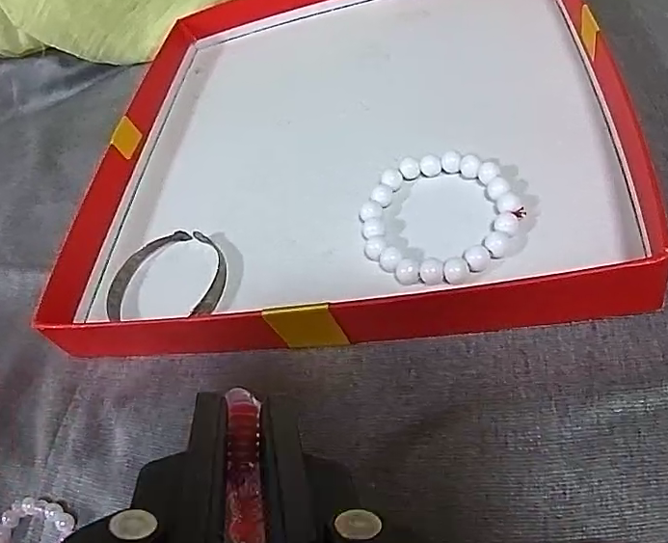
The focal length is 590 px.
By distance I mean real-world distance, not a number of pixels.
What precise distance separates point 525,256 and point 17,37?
0.48 meters

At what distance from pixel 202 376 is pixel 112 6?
1.072ft

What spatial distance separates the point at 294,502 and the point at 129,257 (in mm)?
235

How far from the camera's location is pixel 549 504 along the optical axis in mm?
161

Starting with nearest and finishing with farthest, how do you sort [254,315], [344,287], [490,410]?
[490,410] < [254,315] < [344,287]

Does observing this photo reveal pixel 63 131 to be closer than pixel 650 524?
No

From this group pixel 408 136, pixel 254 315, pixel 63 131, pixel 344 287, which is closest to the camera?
pixel 254 315

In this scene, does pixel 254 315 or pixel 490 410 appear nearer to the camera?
pixel 490 410

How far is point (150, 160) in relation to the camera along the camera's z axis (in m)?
0.34

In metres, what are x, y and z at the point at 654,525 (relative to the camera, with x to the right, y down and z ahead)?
(0.098, 0.074, 0.146)

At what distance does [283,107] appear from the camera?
325 millimetres

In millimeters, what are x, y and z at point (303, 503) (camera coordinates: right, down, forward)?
(-4, 34, 83)

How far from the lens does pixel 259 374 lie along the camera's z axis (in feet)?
0.74

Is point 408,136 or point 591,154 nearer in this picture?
point 591,154

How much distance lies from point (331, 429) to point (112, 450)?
92 mm

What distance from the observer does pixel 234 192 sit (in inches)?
11.58

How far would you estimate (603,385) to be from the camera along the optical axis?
0.588ft

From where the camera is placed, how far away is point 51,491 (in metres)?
0.22

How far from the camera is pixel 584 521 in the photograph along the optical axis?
15.4cm

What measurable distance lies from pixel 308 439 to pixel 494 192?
0.383 feet

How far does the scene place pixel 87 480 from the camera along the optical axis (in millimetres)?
216

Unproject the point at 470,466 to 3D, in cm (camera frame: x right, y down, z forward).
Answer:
(4.5, 6.1, 17.8)

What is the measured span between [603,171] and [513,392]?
101 millimetres
